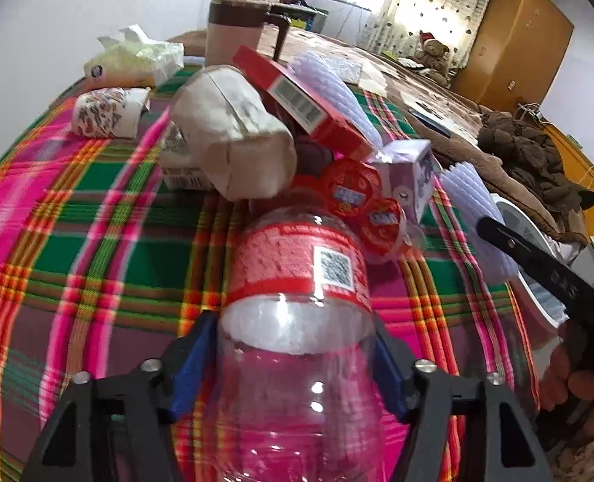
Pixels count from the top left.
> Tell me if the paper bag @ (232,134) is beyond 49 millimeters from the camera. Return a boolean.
true
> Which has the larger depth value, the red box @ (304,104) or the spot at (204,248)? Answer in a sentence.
Comparing the spot at (204,248) and the red box @ (304,104), the more distant object is the spot at (204,248).
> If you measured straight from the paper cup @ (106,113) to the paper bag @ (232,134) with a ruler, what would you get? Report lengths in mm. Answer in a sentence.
A straight line from the paper cup @ (106,113) to the paper bag @ (232,134) would be 179 millimeters long.
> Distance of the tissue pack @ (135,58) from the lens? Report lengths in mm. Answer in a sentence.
The distance from the camera to the tissue pack @ (135,58) is 229 millimeters.
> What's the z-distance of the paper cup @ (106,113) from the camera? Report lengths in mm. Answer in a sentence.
From the lens, the paper cup @ (106,113) is about 174 millimeters away.
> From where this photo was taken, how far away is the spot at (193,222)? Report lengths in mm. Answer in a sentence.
From where the picture was taken, the spot at (193,222) is about 156 millimeters away.
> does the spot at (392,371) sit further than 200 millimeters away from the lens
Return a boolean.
false
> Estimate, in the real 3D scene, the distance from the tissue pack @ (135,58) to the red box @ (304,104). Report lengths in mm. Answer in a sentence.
A straight line from the tissue pack @ (135,58) to the red box @ (304,104) would be 295 millimeters long.
